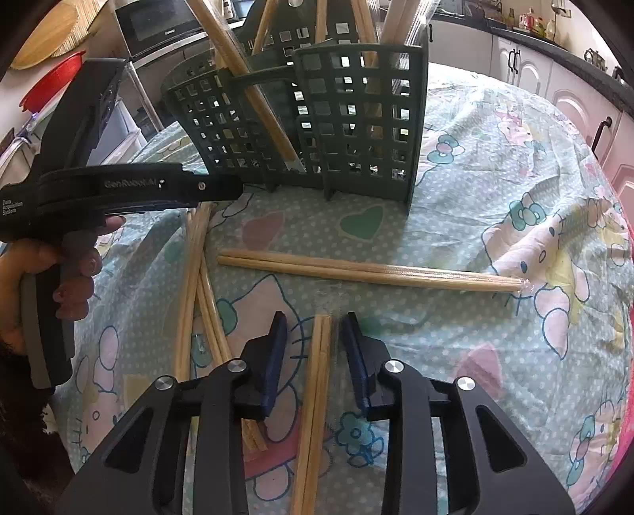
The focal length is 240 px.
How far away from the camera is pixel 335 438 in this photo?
3.51 inches

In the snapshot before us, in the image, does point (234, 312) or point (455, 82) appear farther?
point (455, 82)

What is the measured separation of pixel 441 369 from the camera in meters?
0.097

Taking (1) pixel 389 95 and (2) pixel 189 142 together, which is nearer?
(1) pixel 389 95

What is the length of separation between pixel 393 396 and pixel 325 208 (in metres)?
0.127

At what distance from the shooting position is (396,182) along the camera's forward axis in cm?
14.3

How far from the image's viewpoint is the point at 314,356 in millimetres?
111

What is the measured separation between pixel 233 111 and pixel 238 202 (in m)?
0.072

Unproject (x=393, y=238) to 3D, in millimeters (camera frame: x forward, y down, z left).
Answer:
(142, -13, -47)

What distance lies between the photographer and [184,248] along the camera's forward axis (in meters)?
0.169

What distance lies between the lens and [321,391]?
101 millimetres

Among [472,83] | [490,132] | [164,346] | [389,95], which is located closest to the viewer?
[389,95]

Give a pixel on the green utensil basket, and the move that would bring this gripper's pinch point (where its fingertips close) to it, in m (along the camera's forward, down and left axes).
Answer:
(357, 131), offset (-0.008, -0.109, -0.022)

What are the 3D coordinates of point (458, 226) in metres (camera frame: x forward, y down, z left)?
(0.138, -0.022, -0.093)

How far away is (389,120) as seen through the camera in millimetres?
106

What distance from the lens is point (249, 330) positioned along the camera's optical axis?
0.414ft

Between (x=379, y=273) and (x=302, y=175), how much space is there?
0.093 metres

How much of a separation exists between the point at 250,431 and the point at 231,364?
0.051 meters
